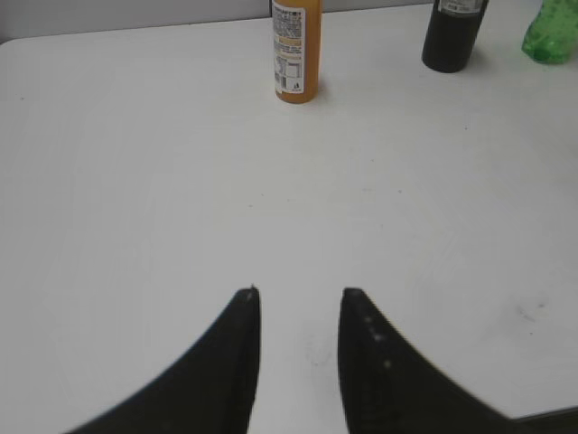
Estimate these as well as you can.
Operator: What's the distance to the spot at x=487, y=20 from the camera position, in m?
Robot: 0.645 m from the camera.
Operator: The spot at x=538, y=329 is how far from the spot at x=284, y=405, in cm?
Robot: Just about 20.4 cm.
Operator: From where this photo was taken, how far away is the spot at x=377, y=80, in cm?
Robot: Somewhere near 55.4 cm.
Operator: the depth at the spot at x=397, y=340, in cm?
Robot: The camera is 9.1 cm from the spot at x=397, y=340.
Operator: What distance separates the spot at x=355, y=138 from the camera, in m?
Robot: The camera is 0.487 m from the spot at x=355, y=138.
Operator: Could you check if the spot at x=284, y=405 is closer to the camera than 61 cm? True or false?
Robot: true
